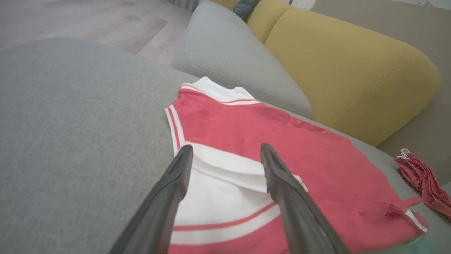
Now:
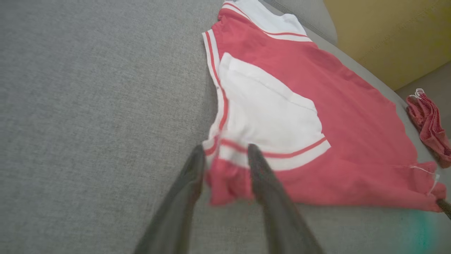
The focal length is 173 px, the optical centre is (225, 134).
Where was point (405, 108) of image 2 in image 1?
[396, 168]
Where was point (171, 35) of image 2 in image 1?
[139, 174]
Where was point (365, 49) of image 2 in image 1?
[340, 114]
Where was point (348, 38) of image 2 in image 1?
[321, 106]
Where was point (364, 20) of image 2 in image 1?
[331, 90]
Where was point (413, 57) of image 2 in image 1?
[385, 116]
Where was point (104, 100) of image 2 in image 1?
out of view
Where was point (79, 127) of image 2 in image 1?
out of view
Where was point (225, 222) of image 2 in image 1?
out of view
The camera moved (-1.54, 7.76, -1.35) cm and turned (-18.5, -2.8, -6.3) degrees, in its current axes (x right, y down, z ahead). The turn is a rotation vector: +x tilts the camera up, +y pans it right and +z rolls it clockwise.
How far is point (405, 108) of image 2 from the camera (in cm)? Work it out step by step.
In image 1: (396, 168)
Lens distortion: too large to triangulate
Estimated depth ≈ 45.8 cm
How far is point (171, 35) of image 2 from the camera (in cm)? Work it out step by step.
In image 1: (139, 174)
Lens distortion: small
Without the rotation = (139, 174) rotated by (18.5, 2.8, 6.3) degrees = (150, 108)
Parallax in y = 108 − 35 = 73 px
Pixels from centre = 108 − 134 = -26 px
Depth = (focal length × move down − pixels from centre × move ahead) / parallax = (173 × 7.76 − (-26) × (-1.35)) / 73 = (1342.48 − 35.1) / 73 = 1307.38 / 73 = 17.9 cm
